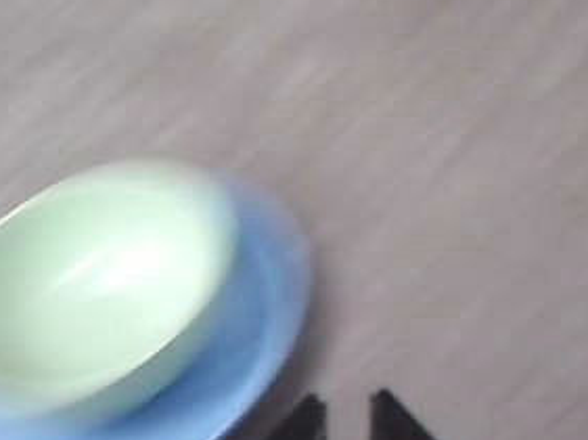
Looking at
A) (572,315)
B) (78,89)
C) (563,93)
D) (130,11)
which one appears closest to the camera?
(572,315)

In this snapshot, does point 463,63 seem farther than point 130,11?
No

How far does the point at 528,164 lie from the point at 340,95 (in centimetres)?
13.8

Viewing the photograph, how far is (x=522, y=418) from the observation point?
1.380ft

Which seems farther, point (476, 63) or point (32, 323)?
point (476, 63)

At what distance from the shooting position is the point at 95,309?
496 mm

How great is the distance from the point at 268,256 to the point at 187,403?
88mm

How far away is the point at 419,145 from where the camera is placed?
0.559 meters

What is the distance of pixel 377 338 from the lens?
0.465m

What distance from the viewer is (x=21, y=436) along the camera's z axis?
458 mm

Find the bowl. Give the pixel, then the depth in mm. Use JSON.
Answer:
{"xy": [93, 283], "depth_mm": 501}

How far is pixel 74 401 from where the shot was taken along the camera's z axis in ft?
1.314

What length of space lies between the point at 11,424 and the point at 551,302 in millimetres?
268

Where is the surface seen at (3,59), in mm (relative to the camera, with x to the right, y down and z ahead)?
(-214, -118, 707)

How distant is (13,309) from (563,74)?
35.1 centimetres

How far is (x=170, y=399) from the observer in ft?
1.501

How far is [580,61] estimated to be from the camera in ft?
1.921

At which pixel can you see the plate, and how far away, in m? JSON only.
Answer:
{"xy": [245, 359], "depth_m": 0.462}

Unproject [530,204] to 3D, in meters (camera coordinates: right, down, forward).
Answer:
(0.129, -0.009, 0.509)
